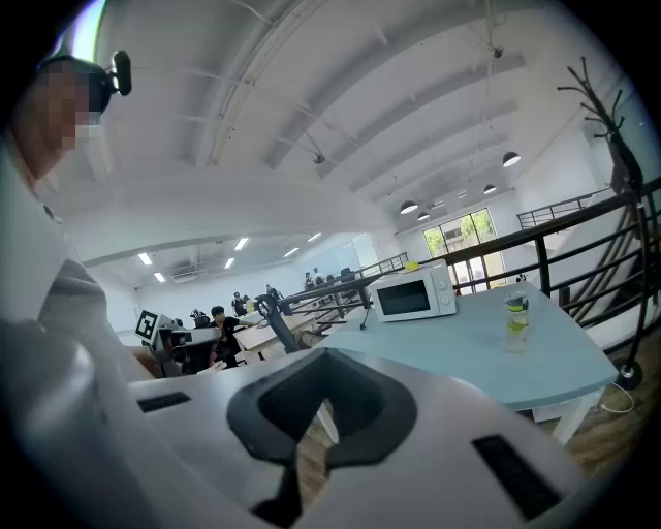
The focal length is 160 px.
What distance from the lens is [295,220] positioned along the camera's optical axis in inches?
119.40

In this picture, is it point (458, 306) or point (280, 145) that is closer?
point (458, 306)

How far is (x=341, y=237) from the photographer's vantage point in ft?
18.361

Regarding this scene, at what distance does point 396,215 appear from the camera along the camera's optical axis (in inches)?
256.18

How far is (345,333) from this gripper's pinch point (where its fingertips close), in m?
0.911

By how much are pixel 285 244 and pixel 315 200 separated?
2744mm

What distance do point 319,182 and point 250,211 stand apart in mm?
2174

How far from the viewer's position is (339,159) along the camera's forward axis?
329.5cm

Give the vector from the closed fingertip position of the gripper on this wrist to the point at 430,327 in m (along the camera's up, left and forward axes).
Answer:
(-0.219, -0.472, 0.526)

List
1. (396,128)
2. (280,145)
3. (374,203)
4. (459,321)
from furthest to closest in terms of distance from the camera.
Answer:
1. (374,203)
2. (396,128)
3. (280,145)
4. (459,321)

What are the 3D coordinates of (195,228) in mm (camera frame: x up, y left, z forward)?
(553, 1866, 1736)

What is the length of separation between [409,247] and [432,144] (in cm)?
405.5

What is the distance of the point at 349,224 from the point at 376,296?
3772 mm

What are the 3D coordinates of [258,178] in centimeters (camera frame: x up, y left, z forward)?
(170.7, 135.2, 255.3)

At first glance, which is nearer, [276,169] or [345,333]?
[345,333]

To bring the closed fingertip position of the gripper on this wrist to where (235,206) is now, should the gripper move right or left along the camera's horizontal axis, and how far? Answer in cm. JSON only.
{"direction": "left", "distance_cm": 153.5}

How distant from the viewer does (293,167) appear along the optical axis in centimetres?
308.6

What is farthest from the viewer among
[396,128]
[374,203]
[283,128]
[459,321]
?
[374,203]

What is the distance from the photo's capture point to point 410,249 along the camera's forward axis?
6239mm

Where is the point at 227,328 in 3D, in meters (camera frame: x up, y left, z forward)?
(-0.956, 1.656, 2.168)

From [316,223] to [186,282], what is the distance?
549.1cm

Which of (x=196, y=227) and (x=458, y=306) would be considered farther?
(x=196, y=227)

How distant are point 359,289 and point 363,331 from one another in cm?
57.5

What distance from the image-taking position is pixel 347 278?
4.013m

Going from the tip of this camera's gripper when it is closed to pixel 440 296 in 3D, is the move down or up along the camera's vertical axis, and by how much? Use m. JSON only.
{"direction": "down", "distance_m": 0.077}

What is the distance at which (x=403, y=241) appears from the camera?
20.825 feet

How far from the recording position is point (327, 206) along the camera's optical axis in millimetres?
3878
